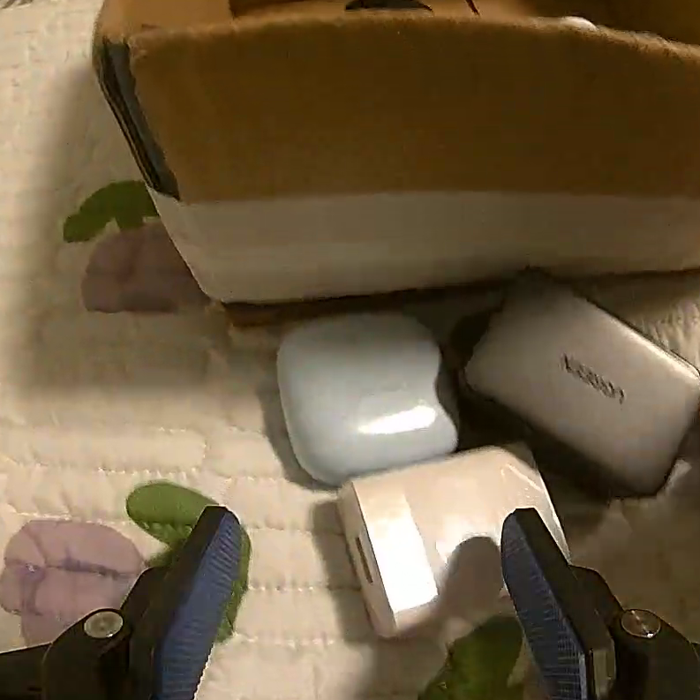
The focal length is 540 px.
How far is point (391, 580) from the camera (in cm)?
11.6
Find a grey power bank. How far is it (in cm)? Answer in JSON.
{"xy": [583, 386], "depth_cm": 13.1}
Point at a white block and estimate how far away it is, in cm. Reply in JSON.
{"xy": [433, 545], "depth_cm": 12.3}
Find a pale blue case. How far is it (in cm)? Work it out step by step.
Location: (363, 399)
Edge pixels: (282, 413), (446, 372)
Size in pixels = √((446 - 282)² + (413 - 372)²) = 169 px
Actual size ≈ 4.4 cm
Depth = focal length × actual size / size in pixels = 540 × 4.4 / 169 = 14.1 cm
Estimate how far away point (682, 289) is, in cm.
16.8
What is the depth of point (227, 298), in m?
0.141
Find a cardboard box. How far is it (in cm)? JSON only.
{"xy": [477, 130], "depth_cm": 9.0}
